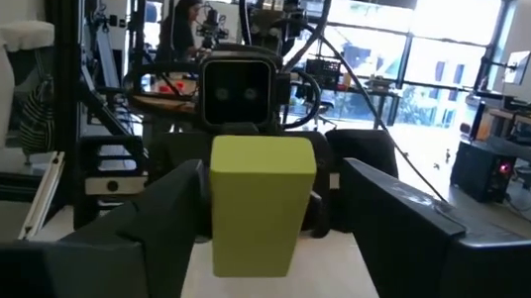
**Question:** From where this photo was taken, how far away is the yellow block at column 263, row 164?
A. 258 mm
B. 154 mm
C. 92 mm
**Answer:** C

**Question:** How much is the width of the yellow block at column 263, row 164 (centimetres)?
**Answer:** 2.9 cm.

